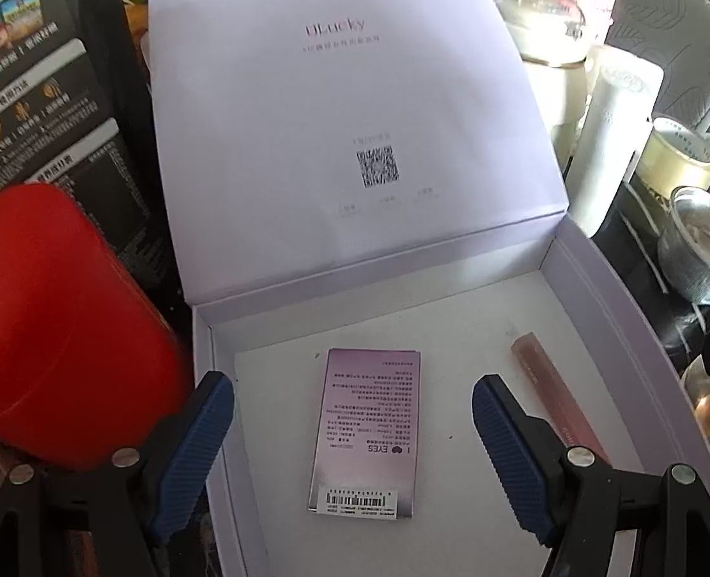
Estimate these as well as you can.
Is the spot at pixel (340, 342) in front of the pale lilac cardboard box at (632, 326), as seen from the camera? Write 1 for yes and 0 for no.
0
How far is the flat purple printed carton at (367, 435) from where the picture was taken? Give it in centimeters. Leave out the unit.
18.5
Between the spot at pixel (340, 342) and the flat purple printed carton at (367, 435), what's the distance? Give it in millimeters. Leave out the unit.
64
